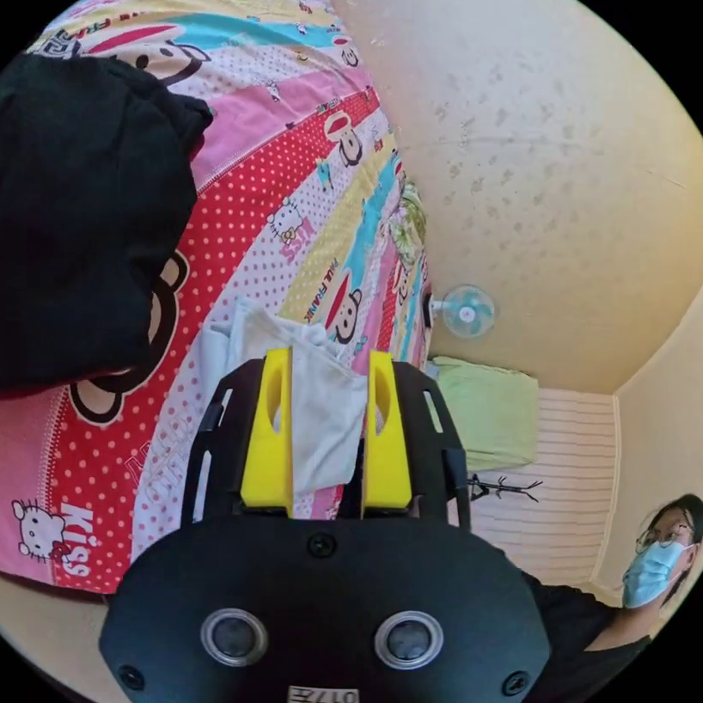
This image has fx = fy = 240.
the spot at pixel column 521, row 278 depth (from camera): 142.3 centimetres.
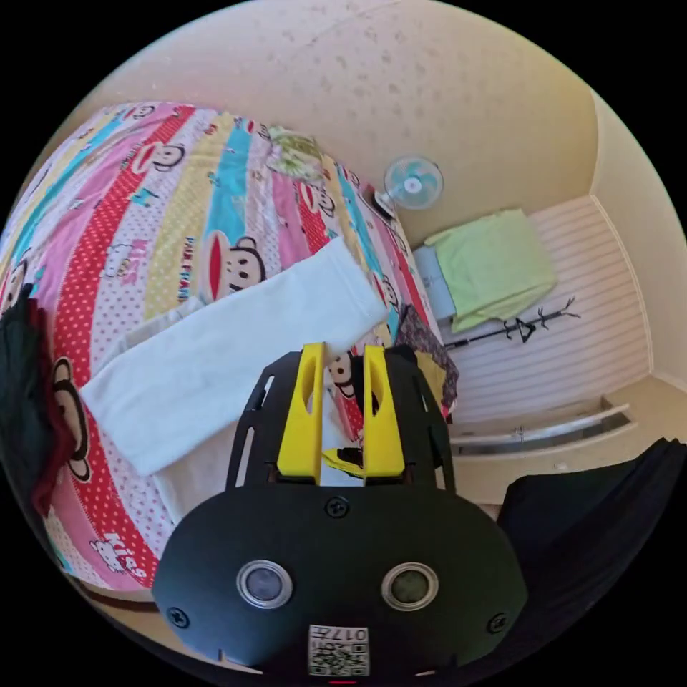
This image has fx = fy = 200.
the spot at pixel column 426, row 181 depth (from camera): 90.7 centimetres.
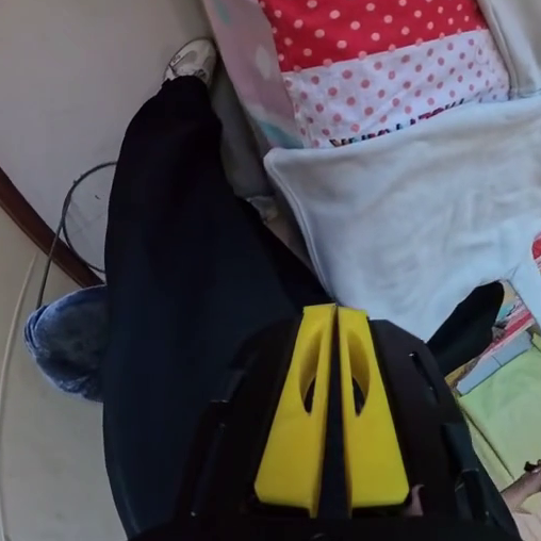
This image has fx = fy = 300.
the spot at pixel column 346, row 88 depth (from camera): 26.4 centimetres.
